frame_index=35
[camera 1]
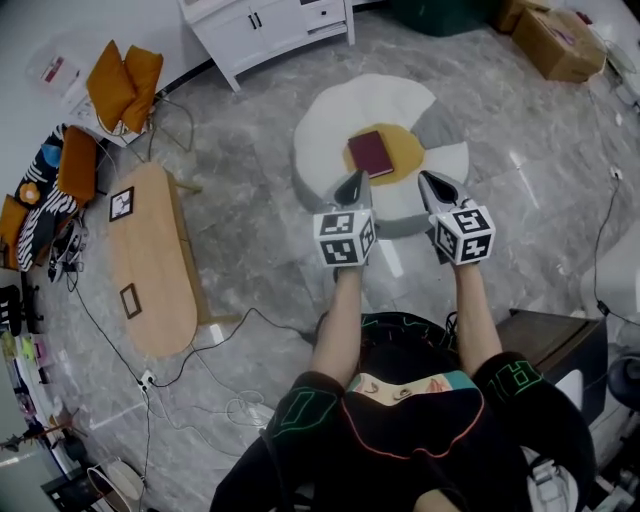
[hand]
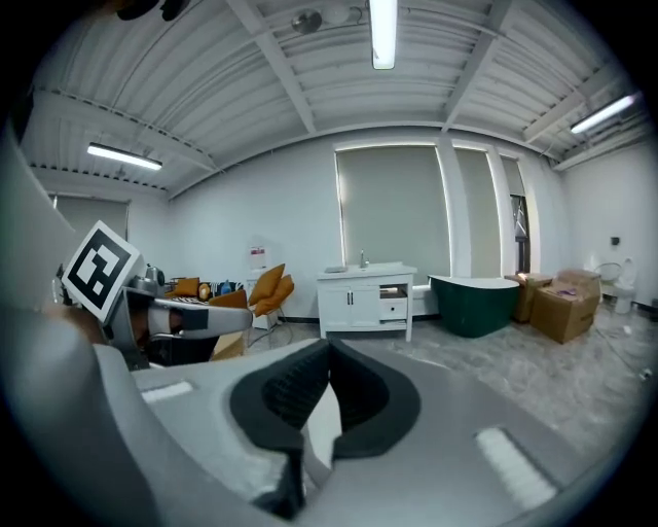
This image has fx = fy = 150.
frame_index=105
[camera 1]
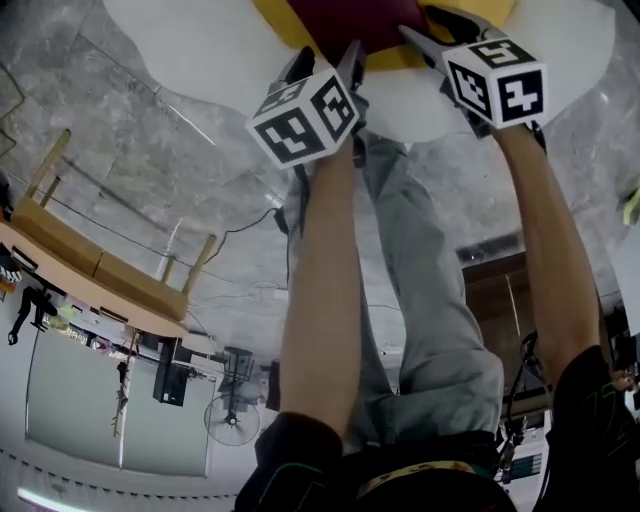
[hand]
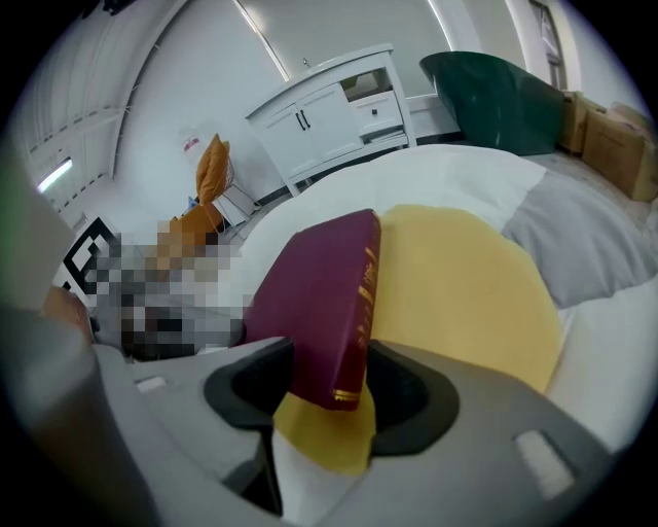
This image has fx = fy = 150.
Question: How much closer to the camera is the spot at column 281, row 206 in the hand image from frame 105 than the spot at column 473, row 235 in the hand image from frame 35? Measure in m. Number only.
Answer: 1.11

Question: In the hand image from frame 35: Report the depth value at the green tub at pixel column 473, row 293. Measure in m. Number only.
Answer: 1.09

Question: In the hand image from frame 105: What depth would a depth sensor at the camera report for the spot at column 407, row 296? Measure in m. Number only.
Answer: 0.14

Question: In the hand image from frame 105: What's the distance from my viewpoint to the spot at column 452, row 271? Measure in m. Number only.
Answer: 0.13

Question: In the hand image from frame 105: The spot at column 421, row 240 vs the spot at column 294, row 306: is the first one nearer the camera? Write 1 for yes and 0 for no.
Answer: 0

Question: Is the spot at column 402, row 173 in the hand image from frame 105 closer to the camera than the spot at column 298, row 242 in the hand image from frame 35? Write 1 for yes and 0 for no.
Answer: 1

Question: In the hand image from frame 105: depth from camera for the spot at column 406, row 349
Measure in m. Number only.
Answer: 0.07

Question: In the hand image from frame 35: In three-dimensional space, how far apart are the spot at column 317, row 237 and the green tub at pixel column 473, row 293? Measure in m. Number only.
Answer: 1.80

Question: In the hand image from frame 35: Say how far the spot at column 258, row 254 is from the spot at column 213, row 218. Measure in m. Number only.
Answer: 1.41

